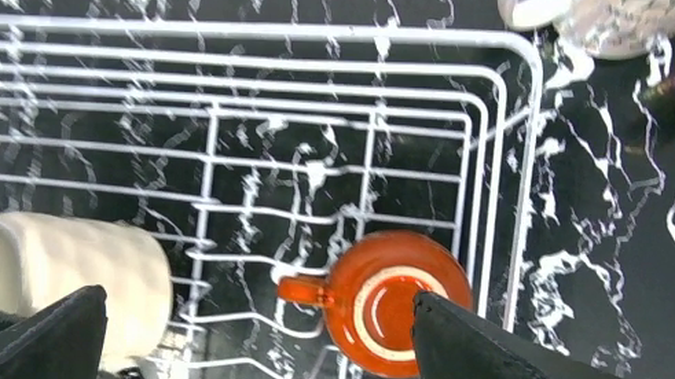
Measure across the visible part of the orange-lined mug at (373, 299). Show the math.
Real size ≈ 7.6 cm
Endpoints: (334, 343), (427, 239)
Size in the image = sqrt((427 - 334)^2 + (343 - 239)^2) = 140 px
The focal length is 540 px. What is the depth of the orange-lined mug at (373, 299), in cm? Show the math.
Depth = focal length * real size / size in the image = 540 * 7.6 / 140 = 29.3 cm
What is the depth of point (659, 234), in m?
0.344
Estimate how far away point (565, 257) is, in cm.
35.5
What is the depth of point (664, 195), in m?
0.345
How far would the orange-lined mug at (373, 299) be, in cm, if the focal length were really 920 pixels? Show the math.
Depth = focal length * real size / size in the image = 920 * 7.6 / 140 = 49.9 cm
